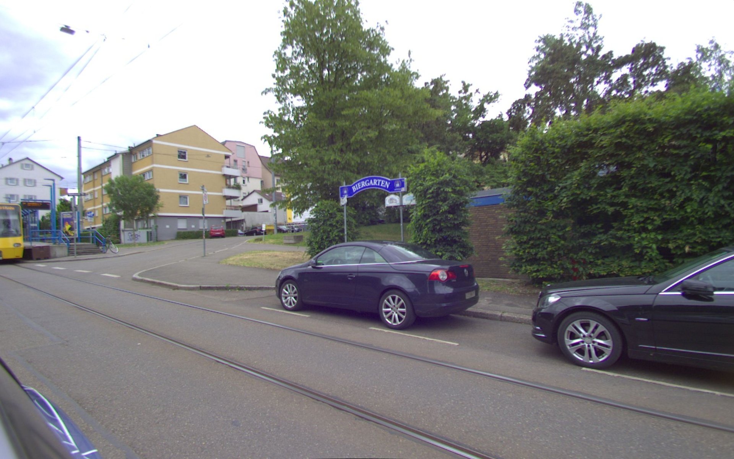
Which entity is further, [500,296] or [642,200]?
[500,296]

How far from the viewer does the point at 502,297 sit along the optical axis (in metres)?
8.34

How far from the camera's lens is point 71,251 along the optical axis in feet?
81.5

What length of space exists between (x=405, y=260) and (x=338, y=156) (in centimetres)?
839

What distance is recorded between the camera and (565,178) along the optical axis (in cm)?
872

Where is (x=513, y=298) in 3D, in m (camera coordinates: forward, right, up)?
(8.09, 3.24, -1.44)

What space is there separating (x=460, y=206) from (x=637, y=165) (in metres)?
3.77

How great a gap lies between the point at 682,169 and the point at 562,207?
2020 mm

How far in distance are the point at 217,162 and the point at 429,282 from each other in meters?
49.7

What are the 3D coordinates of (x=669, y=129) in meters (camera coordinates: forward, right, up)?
(6.88, 5.56, 1.73)

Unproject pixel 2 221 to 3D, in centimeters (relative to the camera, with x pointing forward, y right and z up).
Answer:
(2140, -2011, 39)

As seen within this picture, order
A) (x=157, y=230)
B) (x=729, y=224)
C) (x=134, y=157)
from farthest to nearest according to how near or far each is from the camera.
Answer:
(x=134, y=157) > (x=157, y=230) > (x=729, y=224)

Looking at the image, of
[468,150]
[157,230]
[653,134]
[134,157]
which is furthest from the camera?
[134,157]

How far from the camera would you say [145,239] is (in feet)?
128

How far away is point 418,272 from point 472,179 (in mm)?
4969

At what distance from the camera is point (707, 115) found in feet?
21.4

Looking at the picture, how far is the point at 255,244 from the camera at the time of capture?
32.0 meters

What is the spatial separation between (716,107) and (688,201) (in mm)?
1577

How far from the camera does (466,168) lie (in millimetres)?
9969

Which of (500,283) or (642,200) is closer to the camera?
(642,200)

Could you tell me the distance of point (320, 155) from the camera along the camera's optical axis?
44.9 feet

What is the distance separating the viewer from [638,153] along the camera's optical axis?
24.5 feet

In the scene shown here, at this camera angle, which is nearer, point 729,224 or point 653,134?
point 729,224
